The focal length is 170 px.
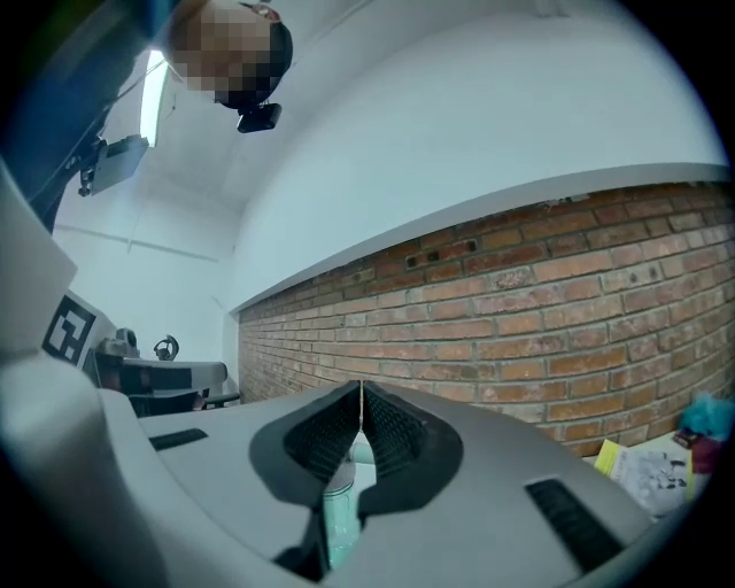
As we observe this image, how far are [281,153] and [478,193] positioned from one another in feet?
6.907

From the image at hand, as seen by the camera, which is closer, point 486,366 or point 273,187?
point 486,366

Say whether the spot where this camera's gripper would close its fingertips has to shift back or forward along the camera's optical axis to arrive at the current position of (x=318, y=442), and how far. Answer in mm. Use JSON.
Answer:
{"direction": "back", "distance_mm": 45}

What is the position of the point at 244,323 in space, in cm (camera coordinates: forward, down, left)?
(175.0, 28.4, 136.2)

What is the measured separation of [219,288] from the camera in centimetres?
189.1

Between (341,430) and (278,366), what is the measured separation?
1203 millimetres

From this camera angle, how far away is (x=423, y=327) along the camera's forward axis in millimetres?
504

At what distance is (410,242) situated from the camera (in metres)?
0.565

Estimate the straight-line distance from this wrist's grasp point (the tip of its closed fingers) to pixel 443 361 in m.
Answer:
0.433

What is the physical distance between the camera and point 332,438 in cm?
7.1

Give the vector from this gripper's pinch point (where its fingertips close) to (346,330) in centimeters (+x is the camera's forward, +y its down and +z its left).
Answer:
(60.0, 7.8, 6.3)

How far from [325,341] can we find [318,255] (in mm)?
389

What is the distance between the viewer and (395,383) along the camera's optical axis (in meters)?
0.530

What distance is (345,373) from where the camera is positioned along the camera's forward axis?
676 millimetres

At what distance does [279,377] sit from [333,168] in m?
1.266

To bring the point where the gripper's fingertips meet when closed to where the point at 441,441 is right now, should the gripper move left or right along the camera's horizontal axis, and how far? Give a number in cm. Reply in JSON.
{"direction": "right", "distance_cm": 3.3}

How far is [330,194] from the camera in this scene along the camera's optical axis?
2.209ft

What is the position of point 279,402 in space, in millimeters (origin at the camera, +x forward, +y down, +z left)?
(67, 47, 38)

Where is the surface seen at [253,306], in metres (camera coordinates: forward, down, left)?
(1.562, 0.076, 1.095)

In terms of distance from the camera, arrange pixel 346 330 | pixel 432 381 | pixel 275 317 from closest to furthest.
pixel 432 381 < pixel 346 330 < pixel 275 317

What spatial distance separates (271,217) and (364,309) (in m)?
1.067

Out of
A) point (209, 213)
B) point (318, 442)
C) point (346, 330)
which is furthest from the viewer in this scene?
point (209, 213)

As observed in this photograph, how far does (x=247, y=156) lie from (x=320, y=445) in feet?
8.442

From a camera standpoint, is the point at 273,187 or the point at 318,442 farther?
the point at 273,187

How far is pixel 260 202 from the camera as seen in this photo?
1.531 meters

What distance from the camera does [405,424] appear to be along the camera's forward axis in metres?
0.063

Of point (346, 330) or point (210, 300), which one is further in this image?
point (210, 300)
